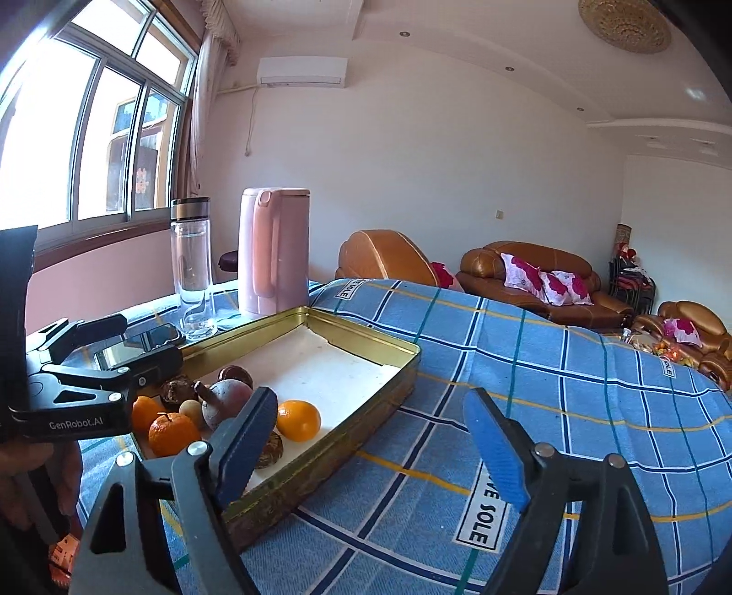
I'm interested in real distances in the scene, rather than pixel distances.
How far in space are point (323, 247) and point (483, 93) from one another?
2.401 meters

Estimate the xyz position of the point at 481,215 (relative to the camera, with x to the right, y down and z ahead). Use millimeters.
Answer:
(1141, -1015, 2586)

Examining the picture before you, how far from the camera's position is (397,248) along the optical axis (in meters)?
1.433

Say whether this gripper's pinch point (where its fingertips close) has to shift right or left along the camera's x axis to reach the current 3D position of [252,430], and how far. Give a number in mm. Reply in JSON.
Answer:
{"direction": "left", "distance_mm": 45}

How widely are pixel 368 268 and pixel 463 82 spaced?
2406mm

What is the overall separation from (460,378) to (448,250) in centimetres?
252.4

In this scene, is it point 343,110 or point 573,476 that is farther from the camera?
point 343,110

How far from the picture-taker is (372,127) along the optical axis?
6.998 feet

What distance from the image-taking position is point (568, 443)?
0.738 ft

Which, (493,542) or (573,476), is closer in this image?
(573,476)

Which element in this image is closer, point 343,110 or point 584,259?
point 343,110

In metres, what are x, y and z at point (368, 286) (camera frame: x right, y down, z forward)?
(-0.001, -0.052, 0.515)

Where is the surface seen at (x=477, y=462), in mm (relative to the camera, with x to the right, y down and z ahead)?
(98, 133, 217)

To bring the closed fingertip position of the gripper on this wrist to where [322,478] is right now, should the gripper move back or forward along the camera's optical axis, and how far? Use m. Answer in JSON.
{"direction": "forward", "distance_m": 0.057}

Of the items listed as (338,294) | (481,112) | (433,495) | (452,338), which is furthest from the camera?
(481,112)

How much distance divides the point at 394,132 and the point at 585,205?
2687 mm

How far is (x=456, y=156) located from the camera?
7.662 feet

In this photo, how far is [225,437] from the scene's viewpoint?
8.2cm

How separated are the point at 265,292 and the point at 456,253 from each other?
257.5 centimetres

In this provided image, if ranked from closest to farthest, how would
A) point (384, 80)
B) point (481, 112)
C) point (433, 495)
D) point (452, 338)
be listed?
point (433, 495)
point (452, 338)
point (384, 80)
point (481, 112)

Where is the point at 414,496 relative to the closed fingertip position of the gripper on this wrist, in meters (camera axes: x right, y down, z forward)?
(0.033, 0.102, 0.051)

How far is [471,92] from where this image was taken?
2.071 metres

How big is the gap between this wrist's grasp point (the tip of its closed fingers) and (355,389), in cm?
18.4

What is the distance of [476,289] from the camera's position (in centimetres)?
227.1

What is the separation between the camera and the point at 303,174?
221.0 centimetres

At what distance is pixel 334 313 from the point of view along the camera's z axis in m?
0.493

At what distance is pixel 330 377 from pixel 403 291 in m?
0.235
